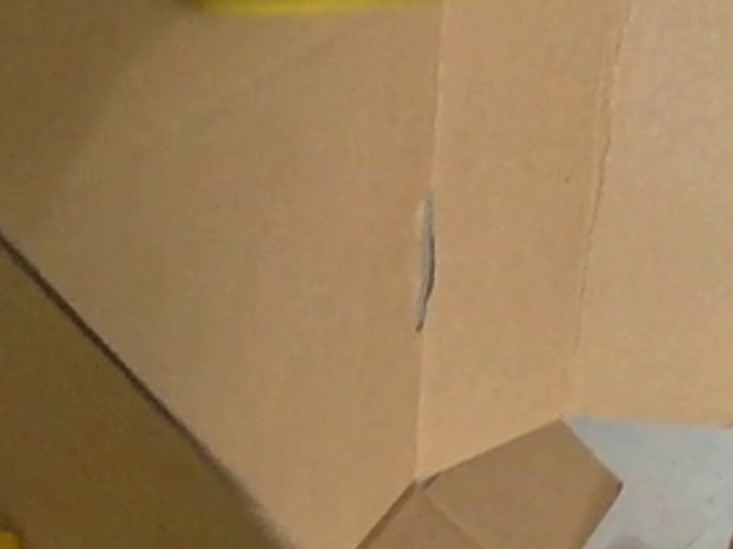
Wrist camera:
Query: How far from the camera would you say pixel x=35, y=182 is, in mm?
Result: 111 mm
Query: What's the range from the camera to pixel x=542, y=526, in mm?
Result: 305 mm
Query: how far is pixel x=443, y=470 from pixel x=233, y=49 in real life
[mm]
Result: 187 mm
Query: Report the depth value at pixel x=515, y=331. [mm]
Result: 277 mm
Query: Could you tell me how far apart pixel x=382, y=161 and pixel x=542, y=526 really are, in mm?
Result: 145 mm
